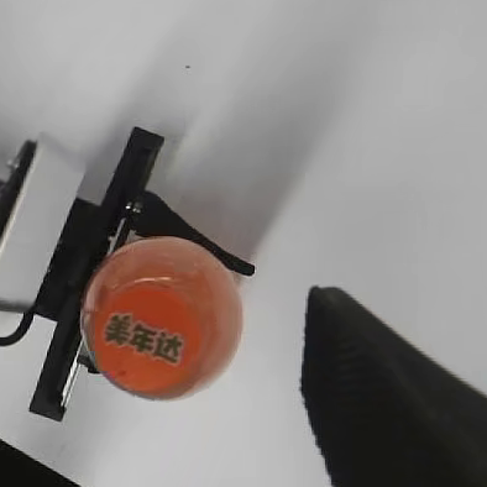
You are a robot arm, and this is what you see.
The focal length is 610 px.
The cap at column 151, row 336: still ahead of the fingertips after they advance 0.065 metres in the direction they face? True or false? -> False
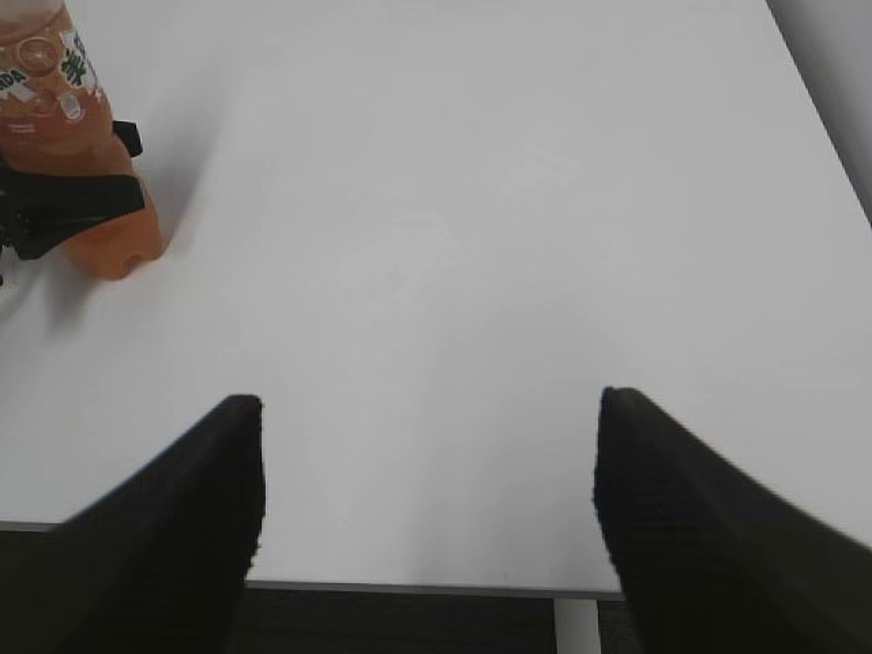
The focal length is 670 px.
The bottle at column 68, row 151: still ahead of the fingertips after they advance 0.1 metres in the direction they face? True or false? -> True
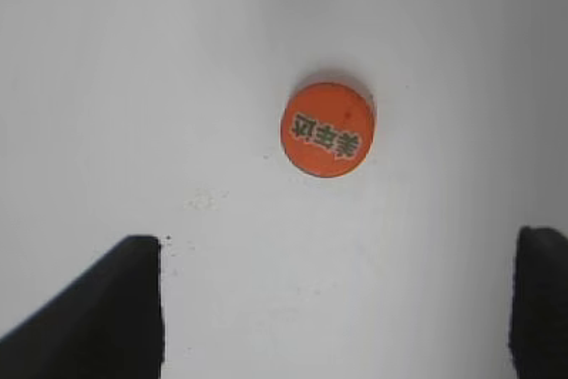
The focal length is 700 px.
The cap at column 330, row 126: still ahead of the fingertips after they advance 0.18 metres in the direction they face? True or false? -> False
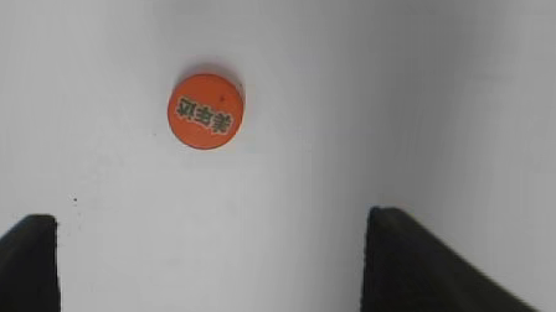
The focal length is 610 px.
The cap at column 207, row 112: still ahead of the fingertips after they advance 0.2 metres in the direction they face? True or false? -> False
